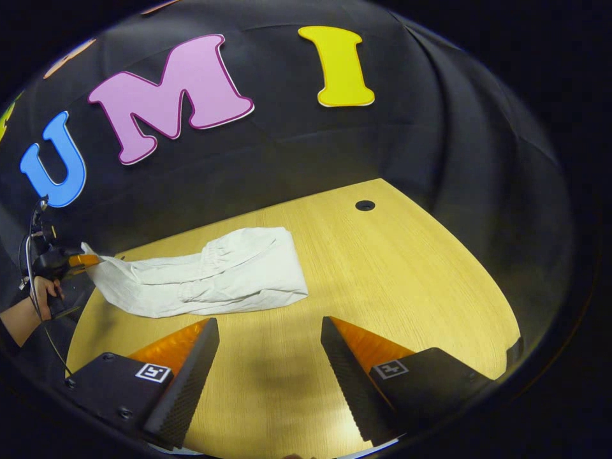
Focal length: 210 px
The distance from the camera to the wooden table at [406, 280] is 355 mm.
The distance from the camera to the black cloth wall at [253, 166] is 489 mm.
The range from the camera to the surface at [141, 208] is 451 mm.
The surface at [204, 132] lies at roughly 379 mm from the camera.
